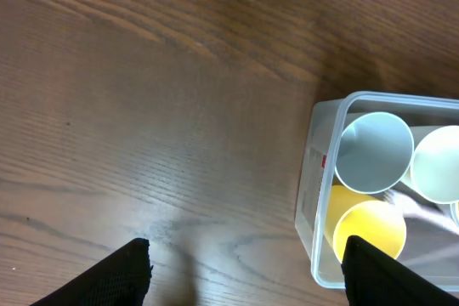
end effector to the yellow cup at (362, 217) axial (inches)	5.8
lateral move to align with the yellow cup at (362, 217) (inches; count right as positive)	+4.8
